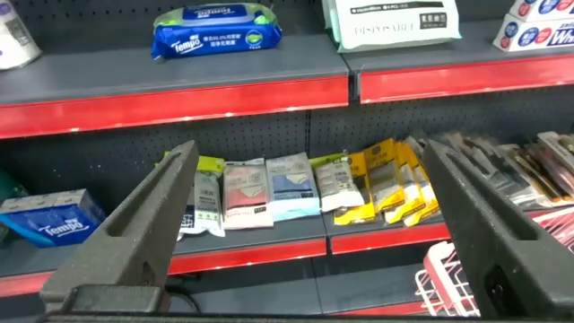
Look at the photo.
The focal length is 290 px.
How far away from the viewer does point (319,299) sit? Looks like 975 mm.
Could you estimate how far point (492,214) is from the camera? Maybe 84 mm.
Let me know the depth of point (328,128). Close to 803 mm.
Point (107,100) and point (526,279): which is further from the camera? Looks like point (107,100).
Check whether the distance from the camera to point (91,192) is below 400 mm. Write 1 for yes and 0 for no. 0
dist point (434,208) to point (319,299)? Best guess: 514 mm.
Depth of point (434,208) from the viewer? It's about 667 mm away.
